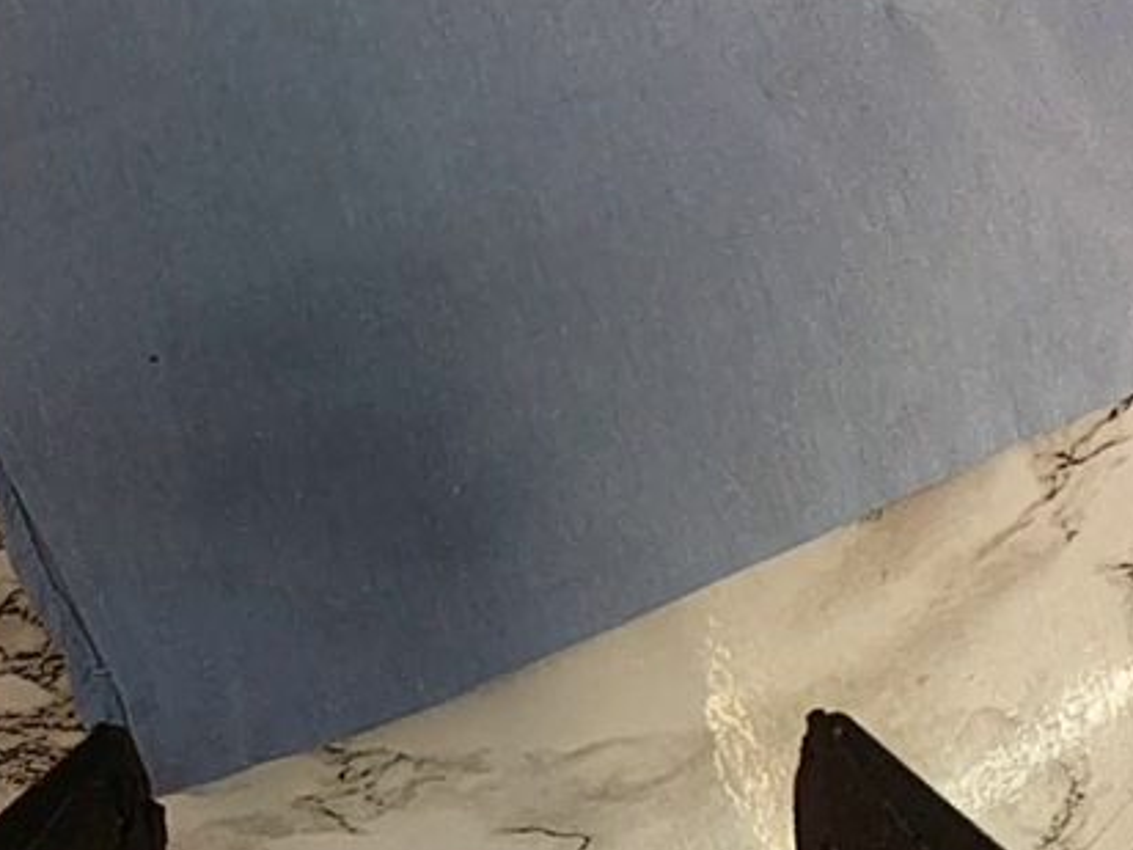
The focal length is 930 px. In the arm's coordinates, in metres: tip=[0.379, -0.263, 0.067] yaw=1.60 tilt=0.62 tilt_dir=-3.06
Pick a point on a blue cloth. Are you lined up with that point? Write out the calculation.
Blue cloth: at (521, 114)
Spot straight below the gripper: (484, 669)
Gap right in the picture: about 0.008 m
Gap up in the picture: about 0.099 m
Picture right, in the arm's axes = (cos(yaw), sin(yaw)) = (cos(1.60), sin(1.60)) = (-0.029, 1.000)
Picture up, in the arm's axes = (-sin(yaw), cos(yaw)) = (-1.000, -0.029)
Move = gap right * picture right + gap up * picture up = 0.008 * (-0.029, 1.000) + 0.099 * (-1.000, -0.029) = (-0.099, 0.005) m
Target = tip + move = (0.379, -0.263) + (-0.099, 0.005) = (0.280, -0.258) m
Length of the move = sqrt((-0.099)^2 + 0.005^2) = 0.099 m
Lined up (within 0.02 m)? 0.099 >= 0.02, so no
